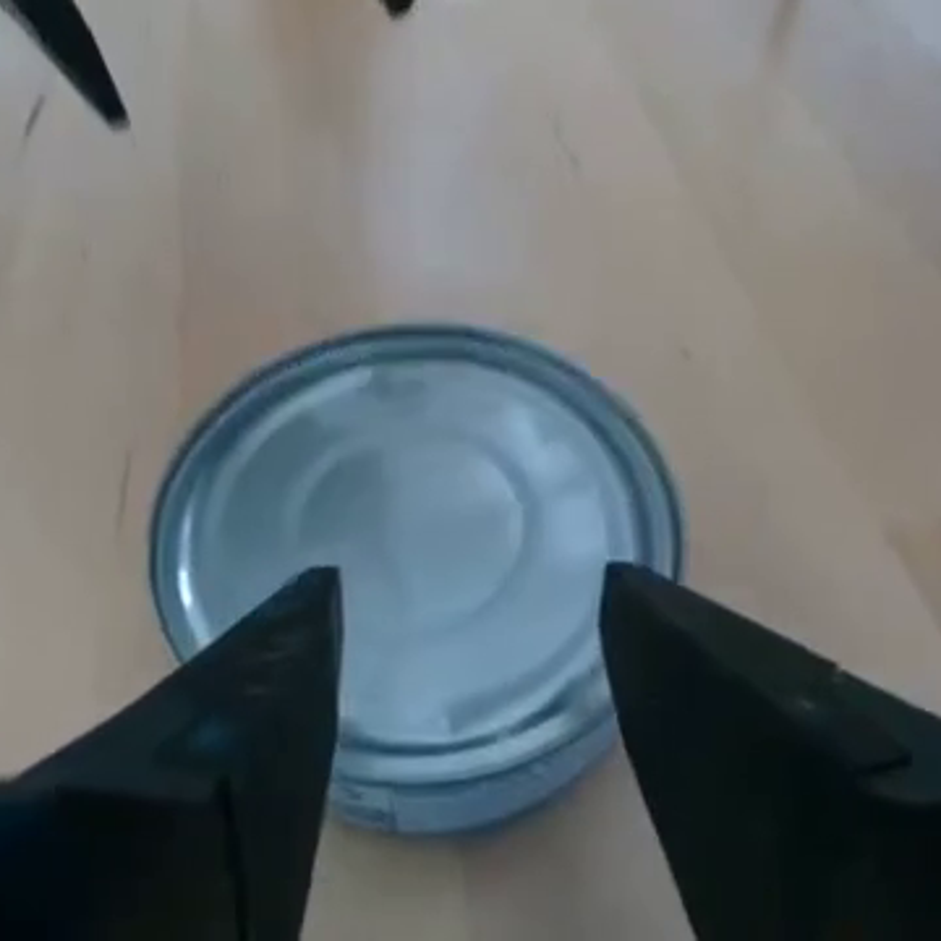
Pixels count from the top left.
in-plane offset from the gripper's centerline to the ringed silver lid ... left 0.3 centimetres and up 0.3 centimetres
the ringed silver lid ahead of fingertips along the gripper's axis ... 5.0 centimetres
